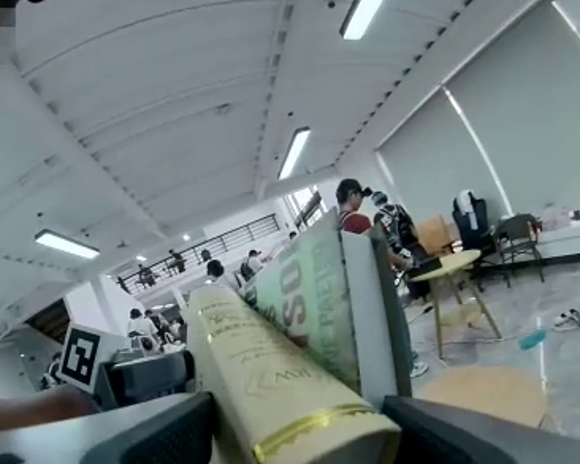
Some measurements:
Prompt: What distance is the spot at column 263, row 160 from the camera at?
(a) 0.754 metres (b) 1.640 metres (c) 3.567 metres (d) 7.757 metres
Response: (c)

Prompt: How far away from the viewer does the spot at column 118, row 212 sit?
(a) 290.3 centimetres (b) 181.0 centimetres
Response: (a)

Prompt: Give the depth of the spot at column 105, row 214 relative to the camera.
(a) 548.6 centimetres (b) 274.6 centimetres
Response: (b)

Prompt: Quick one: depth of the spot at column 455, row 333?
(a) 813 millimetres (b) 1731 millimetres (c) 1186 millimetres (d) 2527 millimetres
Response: (b)

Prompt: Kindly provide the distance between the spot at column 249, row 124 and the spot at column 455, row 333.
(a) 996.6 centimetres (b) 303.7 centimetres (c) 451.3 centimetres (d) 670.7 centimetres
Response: (b)

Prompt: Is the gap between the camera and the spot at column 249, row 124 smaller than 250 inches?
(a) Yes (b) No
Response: (a)

